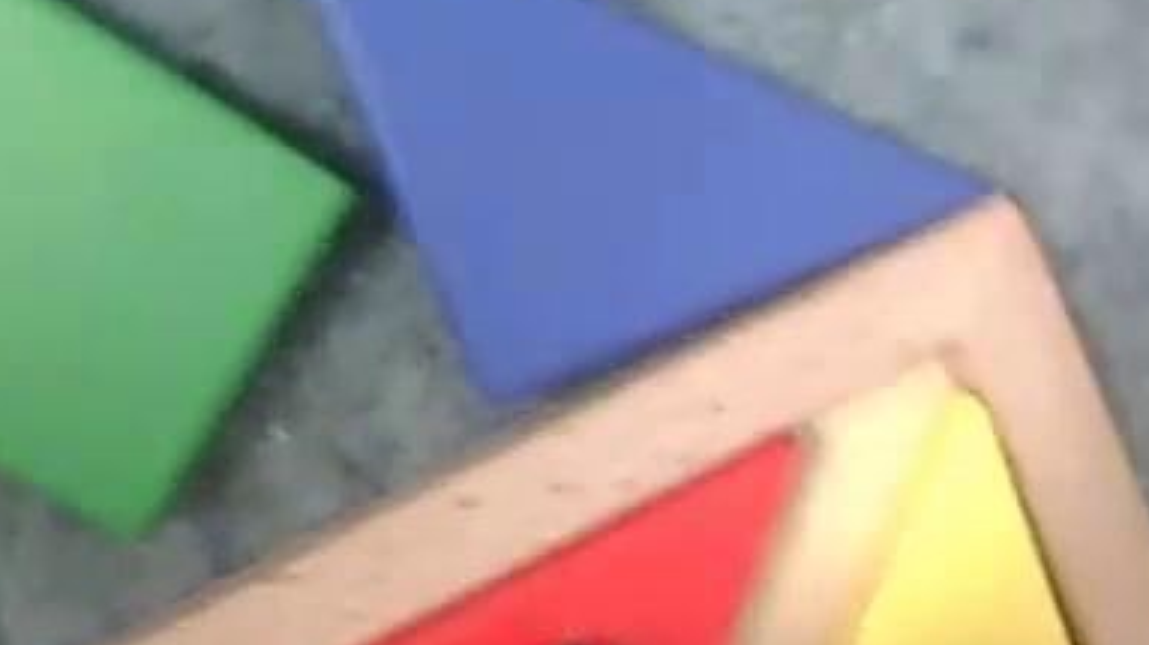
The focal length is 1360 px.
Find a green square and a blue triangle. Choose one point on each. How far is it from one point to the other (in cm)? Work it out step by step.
Green square: pixel (40, 250), depth: about 11.4 cm
Blue triangle: pixel (607, 184), depth: about 12.1 cm
Offset across the image: about 4.8 cm
Depth offset = 12.1 - 11.4 = 0.7 cm
Total distance = sqrt(offset across the image^2 + depth offset^2) = sqrt(4.8^2 + 0.7^2) = 4.9 cm
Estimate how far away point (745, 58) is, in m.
0.13
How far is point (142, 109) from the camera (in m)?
0.11
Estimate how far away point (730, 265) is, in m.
0.12
